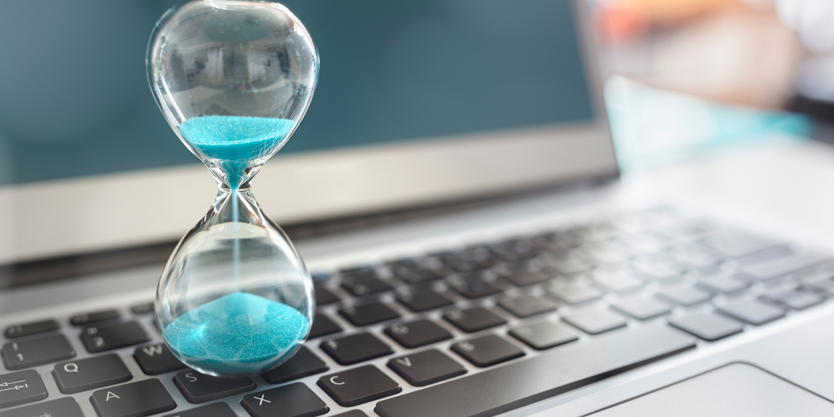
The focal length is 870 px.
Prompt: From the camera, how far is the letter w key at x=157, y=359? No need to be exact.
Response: 18 cm

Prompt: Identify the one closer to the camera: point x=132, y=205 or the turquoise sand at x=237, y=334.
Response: the turquoise sand at x=237, y=334

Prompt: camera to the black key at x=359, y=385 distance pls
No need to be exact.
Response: 18 cm

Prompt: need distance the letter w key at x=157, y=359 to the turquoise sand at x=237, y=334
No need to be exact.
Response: 2 cm

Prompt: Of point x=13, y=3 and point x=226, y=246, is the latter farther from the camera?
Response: no

